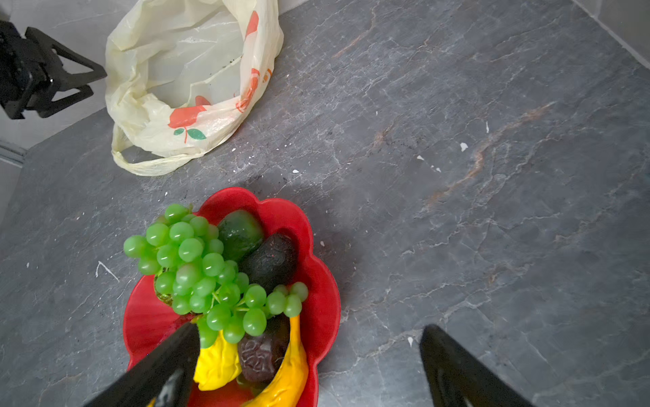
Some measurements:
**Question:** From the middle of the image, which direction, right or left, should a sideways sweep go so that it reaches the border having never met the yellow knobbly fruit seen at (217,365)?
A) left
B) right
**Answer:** B

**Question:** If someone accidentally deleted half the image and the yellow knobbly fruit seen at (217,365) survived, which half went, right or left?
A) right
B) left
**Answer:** A

